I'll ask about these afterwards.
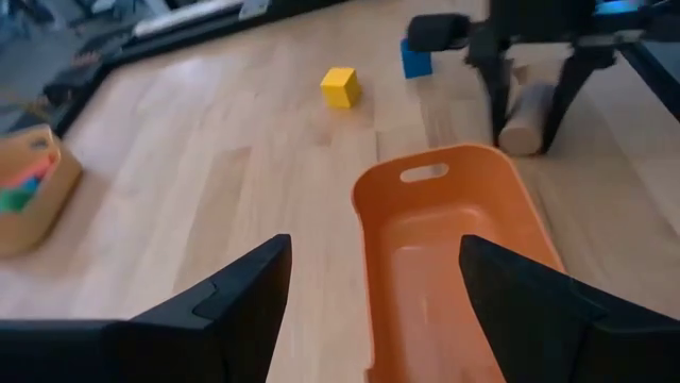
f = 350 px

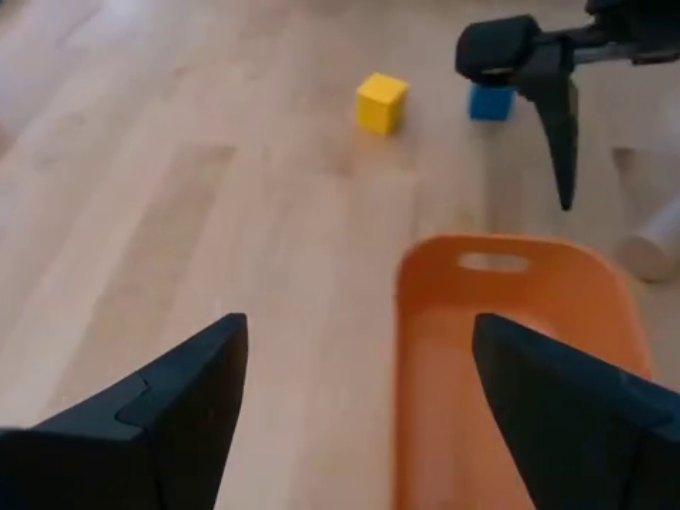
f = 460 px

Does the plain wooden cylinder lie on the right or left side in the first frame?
right
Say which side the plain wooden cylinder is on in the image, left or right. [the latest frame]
right
